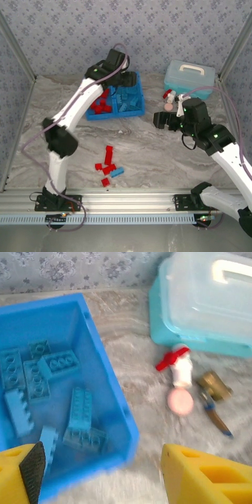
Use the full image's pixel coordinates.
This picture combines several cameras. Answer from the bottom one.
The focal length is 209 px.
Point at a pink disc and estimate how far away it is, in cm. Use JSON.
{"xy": [180, 401], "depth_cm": 37.7}
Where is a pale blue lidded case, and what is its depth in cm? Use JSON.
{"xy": [202, 308], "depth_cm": 32.0}
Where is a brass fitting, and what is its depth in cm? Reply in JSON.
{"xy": [212, 386], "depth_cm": 39.2}
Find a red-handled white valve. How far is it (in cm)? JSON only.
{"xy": [179, 367], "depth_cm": 38.0}
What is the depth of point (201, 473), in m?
0.06
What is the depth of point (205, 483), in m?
0.06
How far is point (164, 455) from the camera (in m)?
0.09
